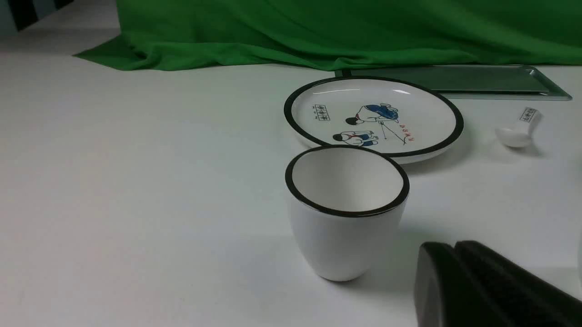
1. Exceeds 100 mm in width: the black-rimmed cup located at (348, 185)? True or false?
false
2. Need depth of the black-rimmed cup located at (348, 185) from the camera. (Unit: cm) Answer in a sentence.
From where the picture was taken, the black-rimmed cup located at (348, 185) is about 29.5 cm away.
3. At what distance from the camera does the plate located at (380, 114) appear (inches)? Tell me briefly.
The depth of the plate located at (380, 114) is 19.0 in.
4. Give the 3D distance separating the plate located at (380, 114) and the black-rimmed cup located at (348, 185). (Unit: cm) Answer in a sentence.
Going straight from the plate located at (380, 114) to the black-rimmed cup located at (348, 185) covers 21.2 cm.
